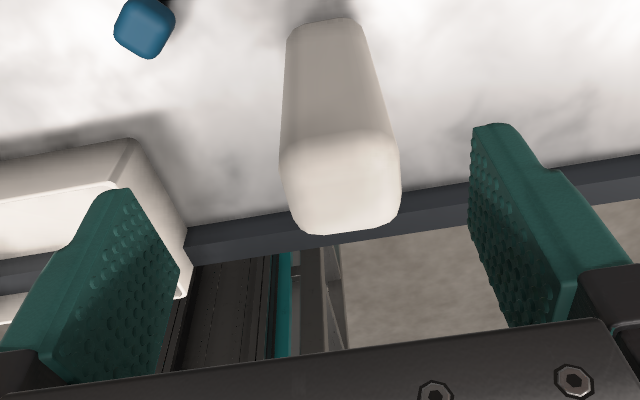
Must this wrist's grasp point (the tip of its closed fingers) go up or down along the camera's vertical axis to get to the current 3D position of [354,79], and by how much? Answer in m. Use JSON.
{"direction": "up", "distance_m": 0.057}

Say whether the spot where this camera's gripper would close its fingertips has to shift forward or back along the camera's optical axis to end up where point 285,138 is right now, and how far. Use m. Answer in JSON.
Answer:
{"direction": "forward", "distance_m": 0.048}

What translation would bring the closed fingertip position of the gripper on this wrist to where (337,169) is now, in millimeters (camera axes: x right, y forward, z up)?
(10, 35, 14)

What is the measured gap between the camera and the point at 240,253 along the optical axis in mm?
378

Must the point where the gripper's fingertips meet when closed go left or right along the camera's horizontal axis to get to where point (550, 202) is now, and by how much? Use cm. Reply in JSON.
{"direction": "right", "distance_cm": 5.0}

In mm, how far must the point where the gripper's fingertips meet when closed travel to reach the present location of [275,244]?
246

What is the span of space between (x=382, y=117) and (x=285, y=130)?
0.041 m

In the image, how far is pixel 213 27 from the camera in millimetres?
275

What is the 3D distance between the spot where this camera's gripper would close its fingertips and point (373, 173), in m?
0.045

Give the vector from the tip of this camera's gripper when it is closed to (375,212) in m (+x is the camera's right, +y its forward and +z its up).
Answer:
(0.026, 0.048, -0.003)

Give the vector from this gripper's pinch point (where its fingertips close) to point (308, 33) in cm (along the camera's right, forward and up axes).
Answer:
(-0.3, 11.9, 9.8)

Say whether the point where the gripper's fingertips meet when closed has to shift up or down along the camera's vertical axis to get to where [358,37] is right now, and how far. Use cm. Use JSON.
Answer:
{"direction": "up", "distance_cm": 9.2}

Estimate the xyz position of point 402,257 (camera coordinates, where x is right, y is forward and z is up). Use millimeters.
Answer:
(327, 1735, -228)

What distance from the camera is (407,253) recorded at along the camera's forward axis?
172.1 cm

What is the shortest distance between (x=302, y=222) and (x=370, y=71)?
83 mm

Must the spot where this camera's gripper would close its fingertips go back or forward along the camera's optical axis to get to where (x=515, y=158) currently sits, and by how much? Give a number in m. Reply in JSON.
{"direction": "back", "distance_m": 0.031}

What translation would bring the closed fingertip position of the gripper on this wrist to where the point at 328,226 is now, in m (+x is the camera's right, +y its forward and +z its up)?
(0.007, 0.052, -0.009)

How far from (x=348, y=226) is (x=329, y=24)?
13.4 cm

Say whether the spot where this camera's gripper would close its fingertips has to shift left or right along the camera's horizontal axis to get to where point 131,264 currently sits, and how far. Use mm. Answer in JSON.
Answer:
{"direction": "left", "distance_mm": 47}

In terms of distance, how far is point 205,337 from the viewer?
27.61 inches
